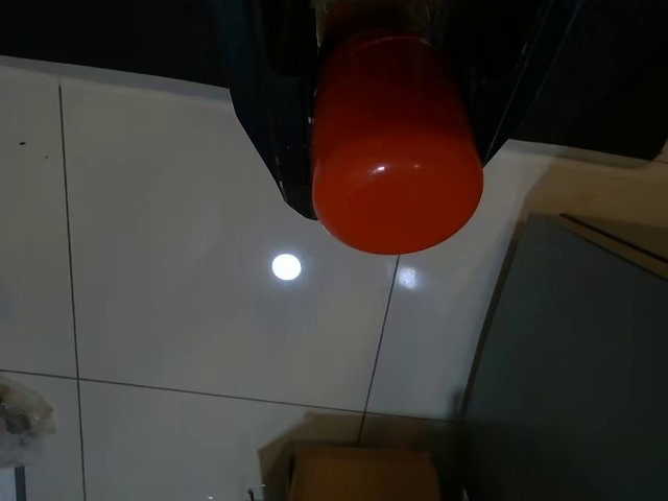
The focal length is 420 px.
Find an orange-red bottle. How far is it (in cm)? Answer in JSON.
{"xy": [398, 146], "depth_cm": 6.1}
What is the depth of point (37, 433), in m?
0.766
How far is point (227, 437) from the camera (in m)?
0.852
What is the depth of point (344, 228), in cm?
7.0
